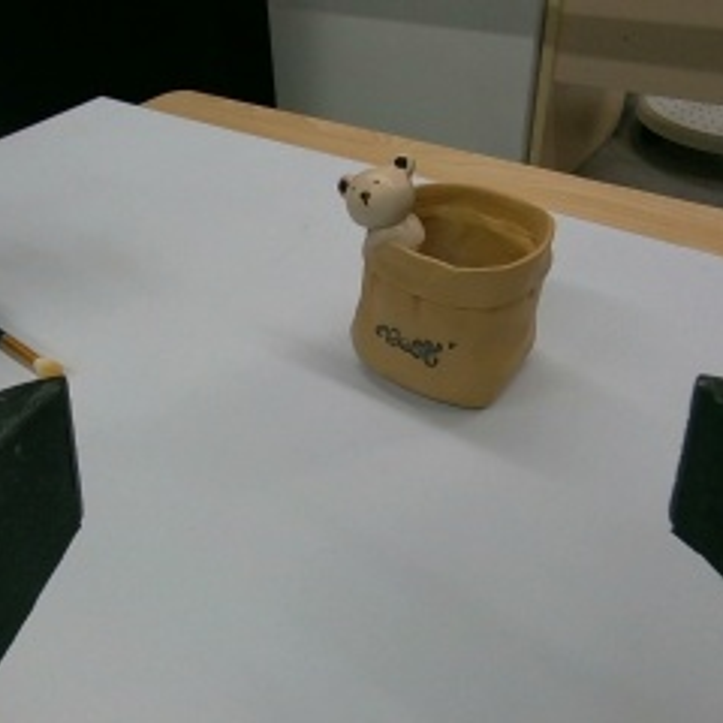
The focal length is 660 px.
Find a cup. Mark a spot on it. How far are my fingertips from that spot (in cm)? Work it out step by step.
Where the fingertips would meet: at (366, 399), depth ≈ 11.2 cm
Cup: at (453, 302), depth ≈ 25.7 cm
Ahead = object depth - fingertip depth = 25.7 - 11.2 = 14.5 cm
Right of the fingertips ≈ 4.5 cm
Down from the fingertips ≈ -2.9 cm
Total distance = sqrt(ahead^2 + right^2 + down^2) = sqrt(14.5^2 + 4.5^2 + (-2.9)^2) = 15.5 cm
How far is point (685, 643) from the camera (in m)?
0.21
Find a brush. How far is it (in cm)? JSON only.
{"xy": [1, 341], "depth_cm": 36.0}
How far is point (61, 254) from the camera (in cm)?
43.4
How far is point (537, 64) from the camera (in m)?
1.39
